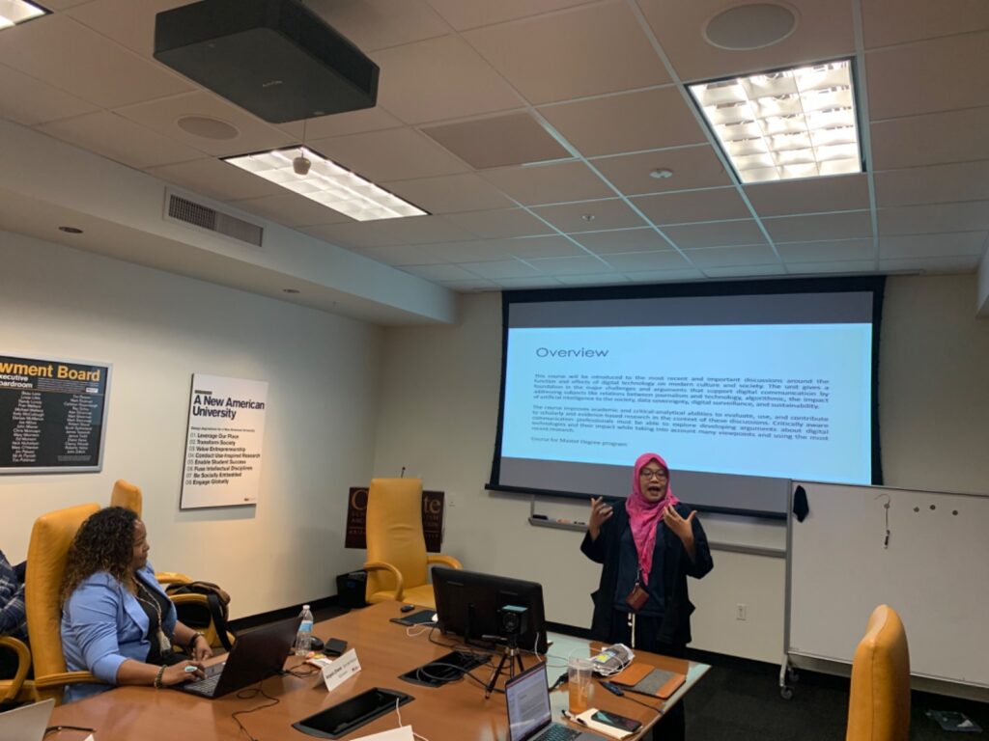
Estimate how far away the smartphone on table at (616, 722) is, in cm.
207.2
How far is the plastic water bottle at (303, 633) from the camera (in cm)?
259.3
